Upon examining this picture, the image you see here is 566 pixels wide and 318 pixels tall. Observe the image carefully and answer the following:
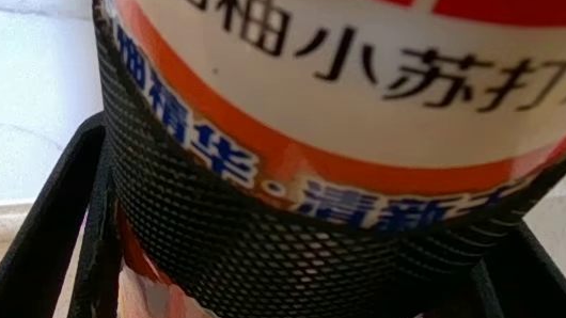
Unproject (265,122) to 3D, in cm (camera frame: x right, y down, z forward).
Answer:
(-0.2, -0.3, 6.4)

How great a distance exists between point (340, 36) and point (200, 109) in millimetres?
18

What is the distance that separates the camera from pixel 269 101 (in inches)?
2.45

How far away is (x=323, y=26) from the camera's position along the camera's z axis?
0.179 feet

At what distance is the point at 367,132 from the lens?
62 millimetres

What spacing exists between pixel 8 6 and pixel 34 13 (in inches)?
0.77

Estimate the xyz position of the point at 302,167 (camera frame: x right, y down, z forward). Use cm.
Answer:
(0.2, 0.1, 6.7)

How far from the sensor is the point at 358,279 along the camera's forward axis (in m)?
0.082

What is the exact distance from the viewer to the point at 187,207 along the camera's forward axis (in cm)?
8.0

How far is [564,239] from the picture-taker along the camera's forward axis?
70.1 centimetres

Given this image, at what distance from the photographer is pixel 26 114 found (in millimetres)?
574

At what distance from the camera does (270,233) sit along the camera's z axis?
0.077 metres

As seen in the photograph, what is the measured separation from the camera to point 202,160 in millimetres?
72

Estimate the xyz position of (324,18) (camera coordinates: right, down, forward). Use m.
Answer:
(0.003, -0.011, 0.054)
